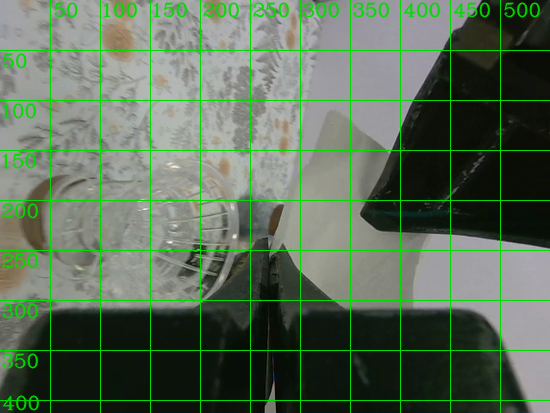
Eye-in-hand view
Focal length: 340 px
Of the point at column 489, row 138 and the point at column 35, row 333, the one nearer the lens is the point at column 35, row 333.
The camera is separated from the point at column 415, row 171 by 11.9 cm.
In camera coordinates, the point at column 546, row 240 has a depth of 9.4 cm.
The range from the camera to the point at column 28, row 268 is 32.4 cm.
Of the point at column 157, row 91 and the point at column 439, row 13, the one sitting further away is the point at column 439, row 13.
